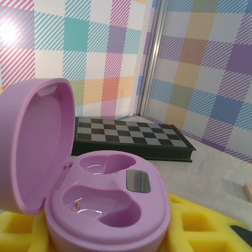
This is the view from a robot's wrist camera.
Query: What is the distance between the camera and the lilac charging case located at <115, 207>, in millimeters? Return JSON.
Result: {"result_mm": 67}
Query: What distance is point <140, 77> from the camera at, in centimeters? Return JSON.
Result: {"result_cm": 91.4}
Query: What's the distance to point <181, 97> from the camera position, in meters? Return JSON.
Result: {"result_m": 0.869}
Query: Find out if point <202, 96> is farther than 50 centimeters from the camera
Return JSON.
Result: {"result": true}
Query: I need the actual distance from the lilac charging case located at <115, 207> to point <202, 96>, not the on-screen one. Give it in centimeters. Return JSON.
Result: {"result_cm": 81.4}
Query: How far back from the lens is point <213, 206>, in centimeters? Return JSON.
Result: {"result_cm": 45.7}
